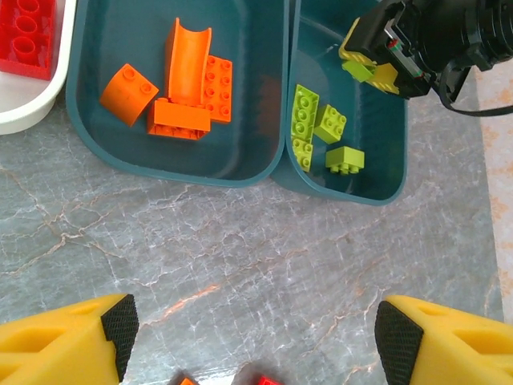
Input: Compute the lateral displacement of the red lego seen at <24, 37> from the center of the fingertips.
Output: Left by 16.4 cm.
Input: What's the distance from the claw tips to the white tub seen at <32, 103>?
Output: 18.3 cm.
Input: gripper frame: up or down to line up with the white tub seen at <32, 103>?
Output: Up.
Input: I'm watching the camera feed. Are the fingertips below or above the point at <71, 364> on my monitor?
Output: Above.
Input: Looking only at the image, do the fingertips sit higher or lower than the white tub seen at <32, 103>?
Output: Lower.
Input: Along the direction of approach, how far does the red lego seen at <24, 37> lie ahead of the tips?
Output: 17.4 cm.
